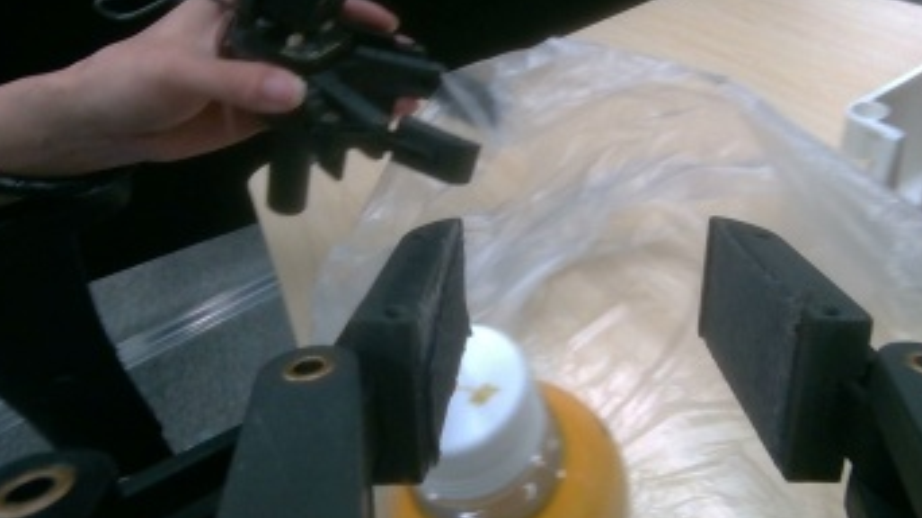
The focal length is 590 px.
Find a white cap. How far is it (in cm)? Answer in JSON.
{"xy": [497, 414], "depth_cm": 10.5}
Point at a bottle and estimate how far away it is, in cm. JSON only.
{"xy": [524, 486], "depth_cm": 11.4}
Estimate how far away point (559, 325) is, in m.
0.332
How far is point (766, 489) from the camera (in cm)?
24.3
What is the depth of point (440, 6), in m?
1.194
